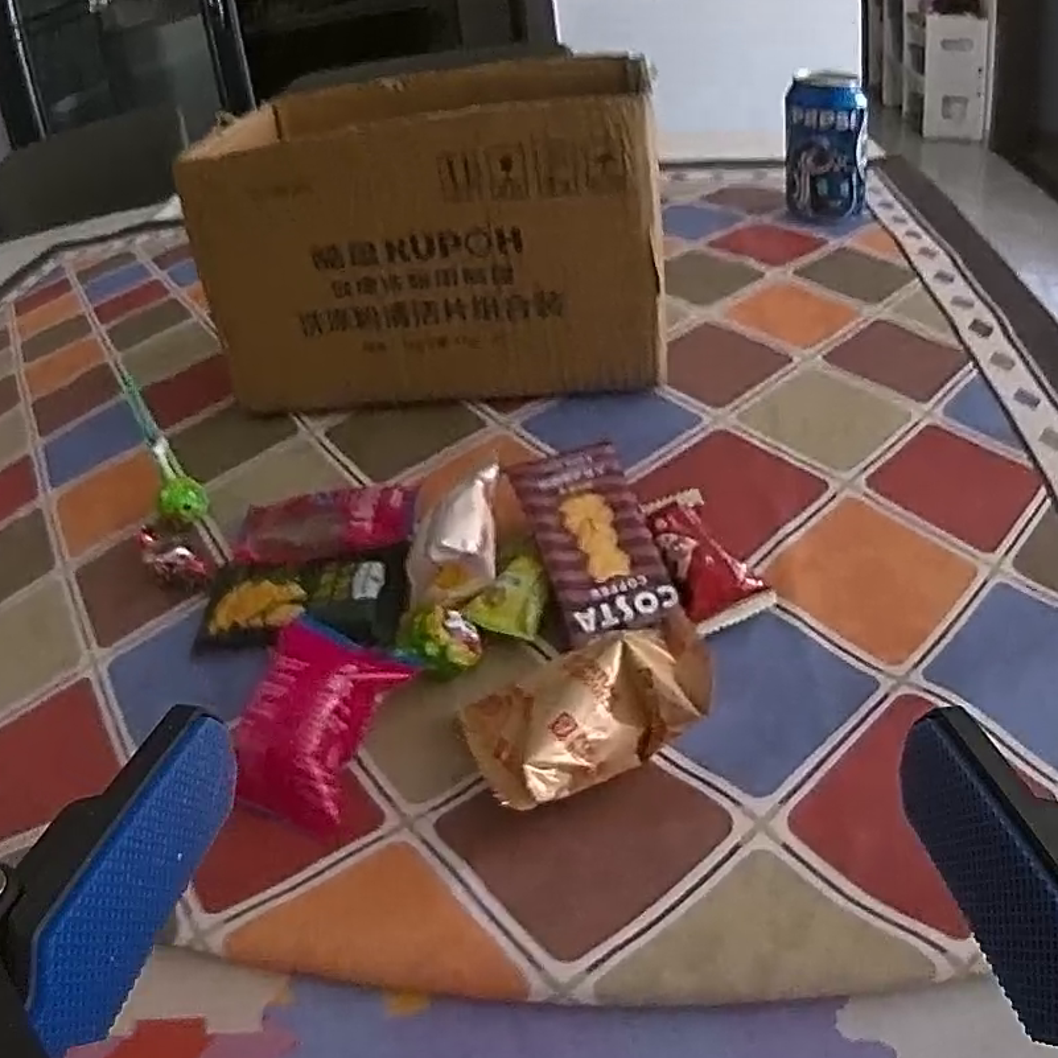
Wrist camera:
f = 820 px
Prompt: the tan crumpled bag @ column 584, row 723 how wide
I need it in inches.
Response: 1.5 inches

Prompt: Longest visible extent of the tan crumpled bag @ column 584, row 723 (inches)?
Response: 2.8 inches

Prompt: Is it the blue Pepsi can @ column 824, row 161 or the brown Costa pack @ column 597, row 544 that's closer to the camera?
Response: the brown Costa pack

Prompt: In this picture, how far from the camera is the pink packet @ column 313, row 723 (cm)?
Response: 23.4 centimeters

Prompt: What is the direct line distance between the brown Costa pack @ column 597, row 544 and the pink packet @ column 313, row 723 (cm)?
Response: 12.0 centimeters

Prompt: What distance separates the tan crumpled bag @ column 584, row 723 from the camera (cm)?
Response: 21.9 centimeters

